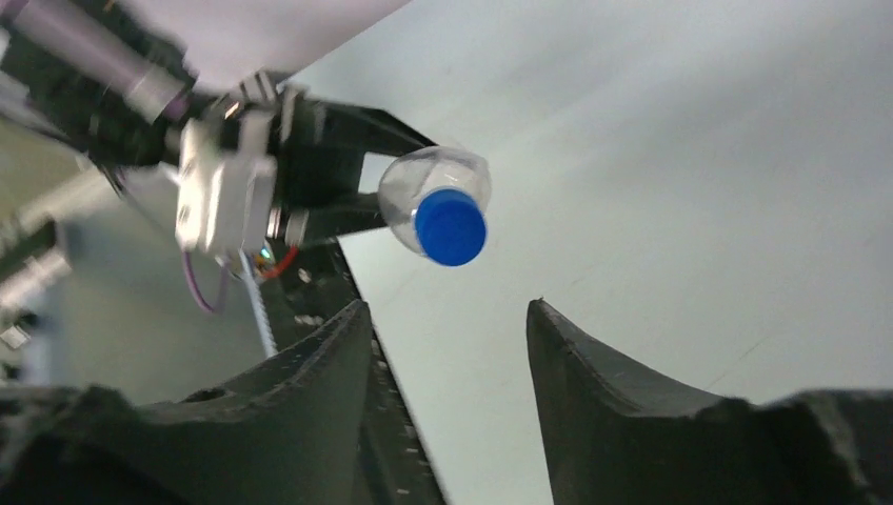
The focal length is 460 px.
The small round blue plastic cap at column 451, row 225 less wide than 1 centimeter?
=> no
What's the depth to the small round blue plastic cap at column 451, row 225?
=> about 0.185 meters
